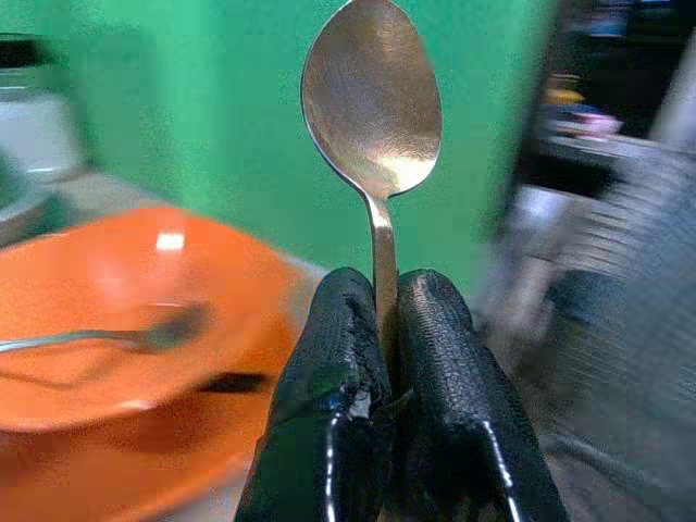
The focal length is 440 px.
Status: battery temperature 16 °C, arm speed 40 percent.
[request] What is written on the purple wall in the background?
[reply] The wall in the background is green, not purple, and no writing can be seen on it.
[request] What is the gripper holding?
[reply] A metal spoon
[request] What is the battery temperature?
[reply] The battery temperature is 16 °C.
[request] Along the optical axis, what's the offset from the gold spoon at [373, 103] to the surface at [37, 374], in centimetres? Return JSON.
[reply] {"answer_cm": 10.8}
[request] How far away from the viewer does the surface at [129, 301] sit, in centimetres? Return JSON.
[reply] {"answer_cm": 29.0}
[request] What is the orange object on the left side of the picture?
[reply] An orange dish
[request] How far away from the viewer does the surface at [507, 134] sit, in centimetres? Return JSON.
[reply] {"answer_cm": 23.8}
